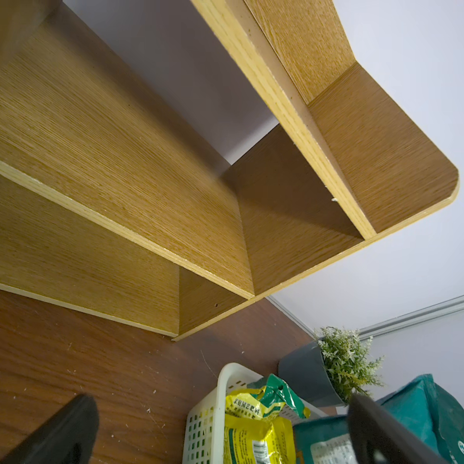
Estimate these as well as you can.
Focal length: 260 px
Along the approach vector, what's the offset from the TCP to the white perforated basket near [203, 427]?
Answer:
127 mm.
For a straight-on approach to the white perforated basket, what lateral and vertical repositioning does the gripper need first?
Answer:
Left by 17 mm, down by 241 mm.
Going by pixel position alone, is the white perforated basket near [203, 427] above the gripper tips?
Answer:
No.
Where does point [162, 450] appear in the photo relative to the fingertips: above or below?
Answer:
Below.
